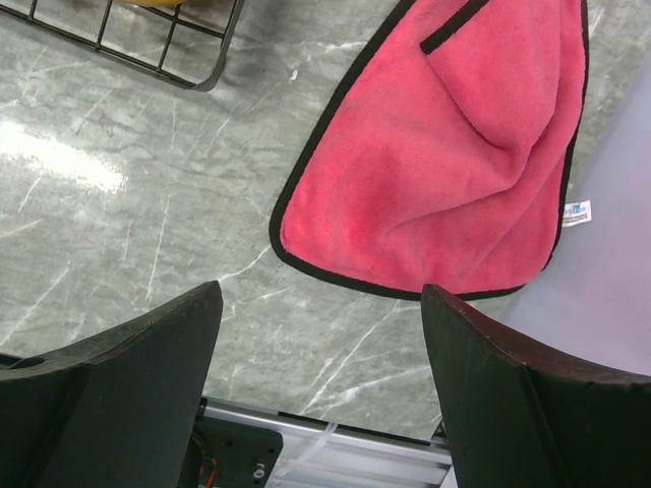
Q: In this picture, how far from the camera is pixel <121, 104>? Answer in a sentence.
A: The scene depth at pixel <121, 104> is 27 cm.
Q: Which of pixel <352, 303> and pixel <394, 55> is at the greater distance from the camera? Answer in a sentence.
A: Between pixel <352, 303> and pixel <394, 55>, the object deeper in the scene is pixel <352, 303>.
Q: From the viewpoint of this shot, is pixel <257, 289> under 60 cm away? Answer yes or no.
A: Yes
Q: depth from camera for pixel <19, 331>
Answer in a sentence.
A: Pixel <19, 331> appears at a camera distance of 31 cm.
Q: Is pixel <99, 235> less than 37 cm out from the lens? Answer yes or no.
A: Yes
